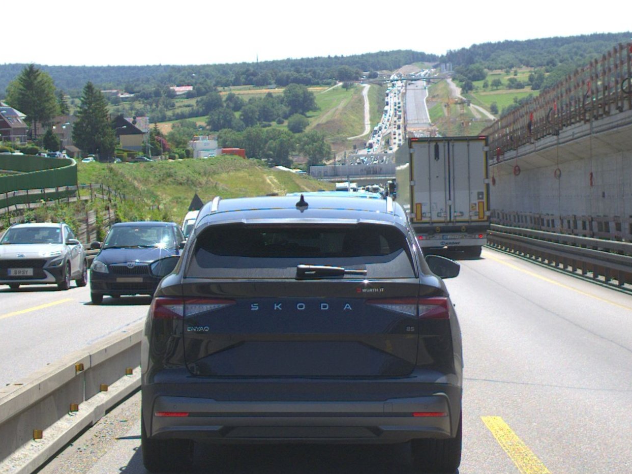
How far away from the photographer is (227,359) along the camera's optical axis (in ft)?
29.2

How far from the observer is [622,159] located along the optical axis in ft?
204

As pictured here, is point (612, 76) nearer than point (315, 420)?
No

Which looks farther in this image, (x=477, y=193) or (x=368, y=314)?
(x=477, y=193)

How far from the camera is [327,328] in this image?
29.2 ft

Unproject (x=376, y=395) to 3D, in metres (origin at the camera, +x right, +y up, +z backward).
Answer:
(0.31, -0.80, -8.86)

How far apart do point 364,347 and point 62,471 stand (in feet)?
7.50

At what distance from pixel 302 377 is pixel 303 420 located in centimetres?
22

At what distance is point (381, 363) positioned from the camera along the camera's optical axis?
29.4 feet

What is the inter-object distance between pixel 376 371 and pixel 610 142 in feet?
171

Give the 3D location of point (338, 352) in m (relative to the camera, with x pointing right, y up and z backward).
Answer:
(0.12, -0.59, -8.96)

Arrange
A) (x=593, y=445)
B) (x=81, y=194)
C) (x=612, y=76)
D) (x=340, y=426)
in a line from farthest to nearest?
(x=81, y=194) > (x=612, y=76) > (x=593, y=445) > (x=340, y=426)

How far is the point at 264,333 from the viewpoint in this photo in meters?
8.90

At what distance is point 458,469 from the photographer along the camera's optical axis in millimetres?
9486

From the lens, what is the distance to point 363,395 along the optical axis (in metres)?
8.89

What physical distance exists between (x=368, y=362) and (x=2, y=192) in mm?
45790

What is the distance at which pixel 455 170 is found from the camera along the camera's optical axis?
2215 inches

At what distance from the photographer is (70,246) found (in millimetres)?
39039

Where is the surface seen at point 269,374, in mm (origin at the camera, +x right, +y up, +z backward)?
(-239, -701, -8984)

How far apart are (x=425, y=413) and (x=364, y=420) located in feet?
1.04

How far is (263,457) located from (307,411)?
0.58 m

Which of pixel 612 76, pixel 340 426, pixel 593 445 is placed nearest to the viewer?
pixel 340 426
